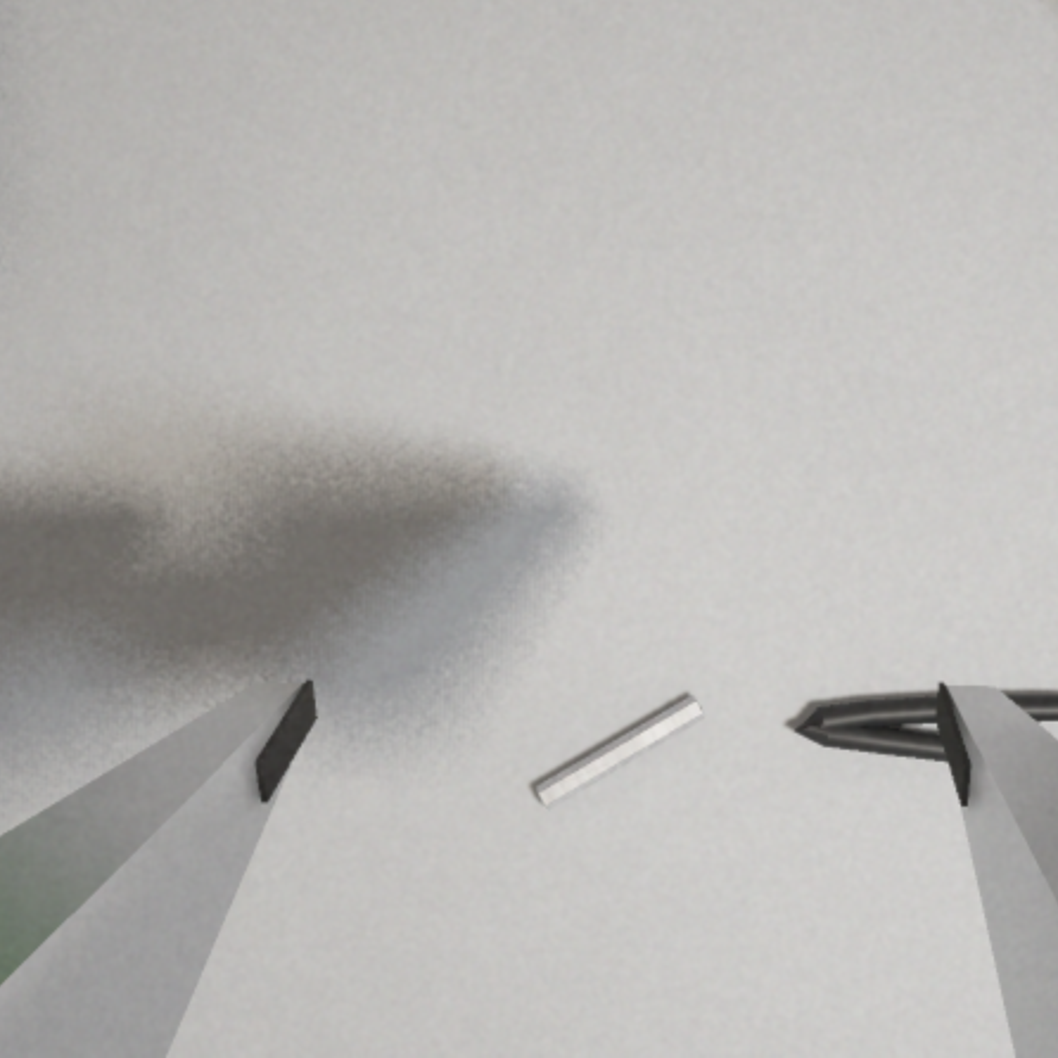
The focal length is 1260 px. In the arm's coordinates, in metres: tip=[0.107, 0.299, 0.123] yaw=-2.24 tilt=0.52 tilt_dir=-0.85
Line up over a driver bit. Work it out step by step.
Driver bit: pixel (620, 753)
Where the gripper would land: (614, 691)
Gap right in the image ≈ 0.002 m
Gap up in the image ≈ -0.010 m
Image right, in the arm's axes = (cos(yaw), sin(yaw)) = (cos(-2.24), sin(-2.24)) = (-0.620, -0.784)
Image up, in the arm's axes = (-sin(yaw), cos(yaw)) = (0.784, -0.620)
Move = gap right × image right + gap up × image up = 0.002 × (-0.620, -0.784) + (-0.010) × (0.784, -0.620) = (-0.009, 0.005) m
Target = tip + move = (0.107, 0.299) + (-0.009, 0.005) = (0.098, 0.304) m
Length of the move = √((-0.009)² + 0.005²) = 0.010 m
Lined up to begin with (within 0.02 m)? 0.010 < 0.02, so yes
